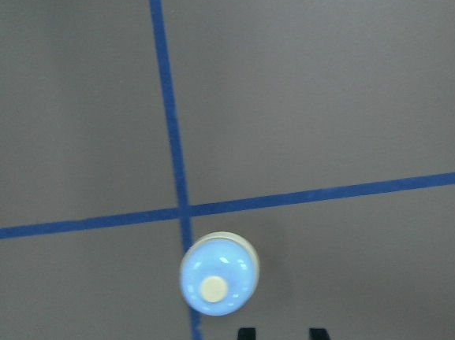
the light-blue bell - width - 0.063 metres
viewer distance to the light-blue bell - 0.279 metres
